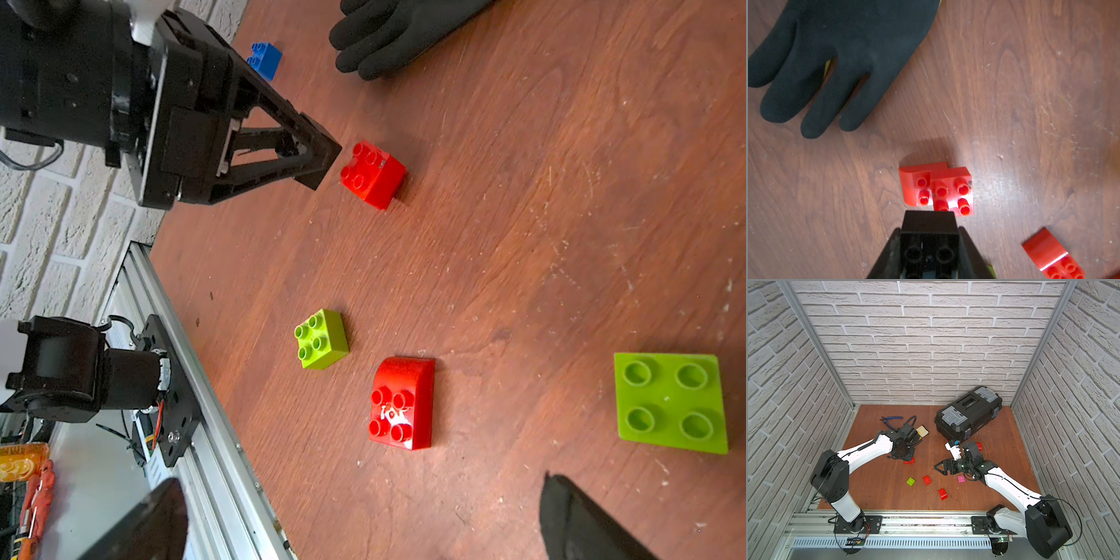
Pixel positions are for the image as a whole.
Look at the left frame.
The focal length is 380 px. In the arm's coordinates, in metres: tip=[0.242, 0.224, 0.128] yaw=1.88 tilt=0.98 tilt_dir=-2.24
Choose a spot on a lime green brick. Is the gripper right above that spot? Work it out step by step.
Lime green brick: at (669, 401)
Where the gripper would land: (527, 456)
Offset right in the picture: about 0.060 m
Offset up in the picture: about 0.024 m
Picture right, in the arm's axes = (cos(yaw), sin(yaw)) = (cos(1.88), sin(1.88)) = (-0.304, 0.953)
Picture up, in the arm's axes = (-sin(yaw), cos(yaw)) = (-0.953, -0.304)
Move = offset right * picture right + offset up * picture up = 0.060 * (-0.304, 0.953) + 0.024 * (-0.953, -0.304) = (-0.041, 0.050) m
Target = tip + move = (0.242, 0.224) + (-0.041, 0.050) = (0.201, 0.274) m
Length of the move = sqrt((-0.041)^2 + 0.050^2) = 0.065 m
Lined up (within 0.02 m)? 0.065 >= 0.02, so no
